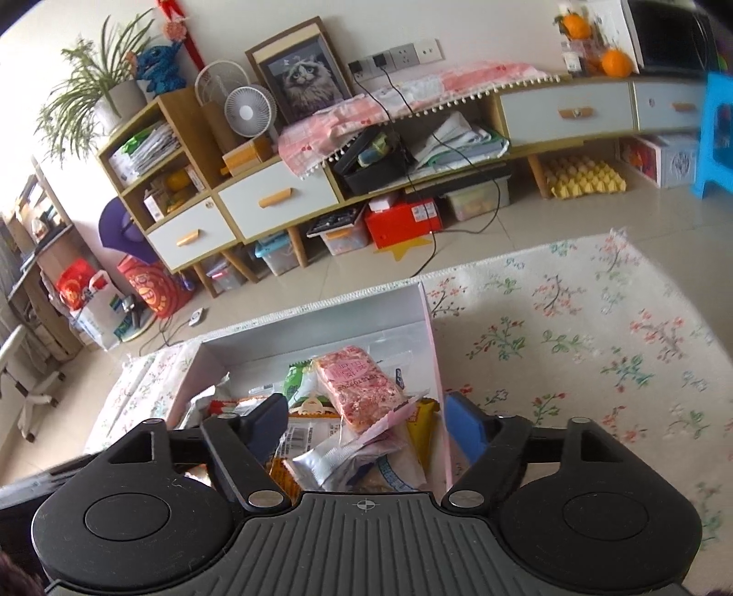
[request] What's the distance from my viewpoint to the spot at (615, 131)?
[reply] 29.1in.
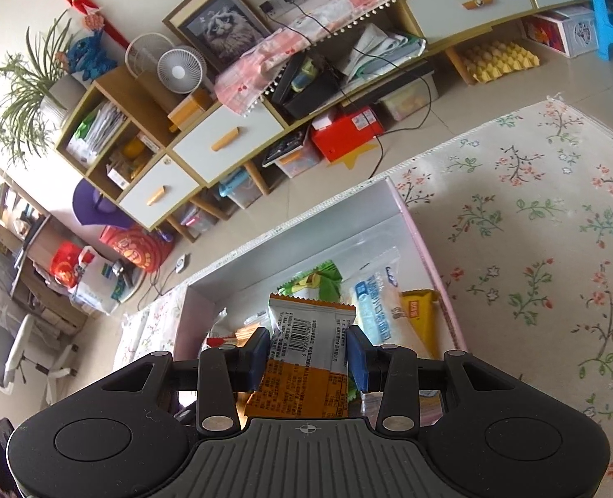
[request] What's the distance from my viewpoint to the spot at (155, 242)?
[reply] 55.1in.
